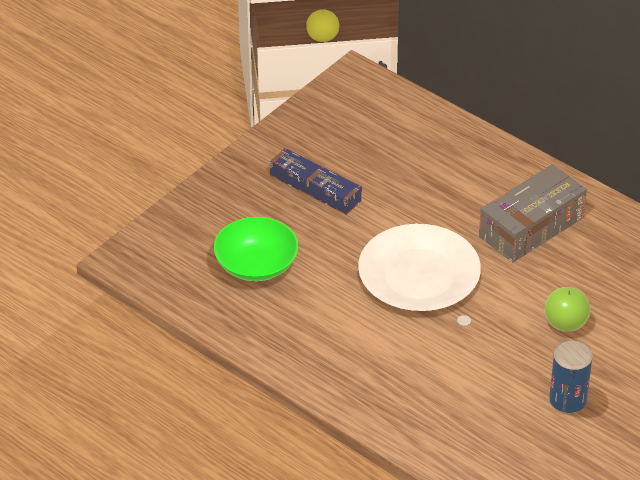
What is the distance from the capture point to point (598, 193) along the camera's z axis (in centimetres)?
435.2

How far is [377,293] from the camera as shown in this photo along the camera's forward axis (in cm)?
413.8

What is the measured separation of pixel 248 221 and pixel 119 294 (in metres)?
0.279

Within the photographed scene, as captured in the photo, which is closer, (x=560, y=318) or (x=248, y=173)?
(x=560, y=318)

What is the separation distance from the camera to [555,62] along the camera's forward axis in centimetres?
452.9

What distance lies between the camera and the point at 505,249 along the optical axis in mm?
4216

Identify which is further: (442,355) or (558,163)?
(558,163)

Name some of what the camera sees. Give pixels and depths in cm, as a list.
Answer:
- plate [419, 267]: 420.6 cm

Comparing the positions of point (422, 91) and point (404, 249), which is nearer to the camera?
point (404, 249)

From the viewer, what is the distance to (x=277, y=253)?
4231mm

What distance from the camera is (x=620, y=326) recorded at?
4105mm

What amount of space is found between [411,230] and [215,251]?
1.224 ft

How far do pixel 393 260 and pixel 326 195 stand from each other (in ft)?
0.650

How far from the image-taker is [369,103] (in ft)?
14.890

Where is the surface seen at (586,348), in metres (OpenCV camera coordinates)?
(0.457, 0.186, 3.901)

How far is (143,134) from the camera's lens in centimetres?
572.4

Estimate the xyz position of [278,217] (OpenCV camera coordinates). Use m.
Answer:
(-0.079, -0.043, 4.308)

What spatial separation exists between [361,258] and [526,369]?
38.7cm
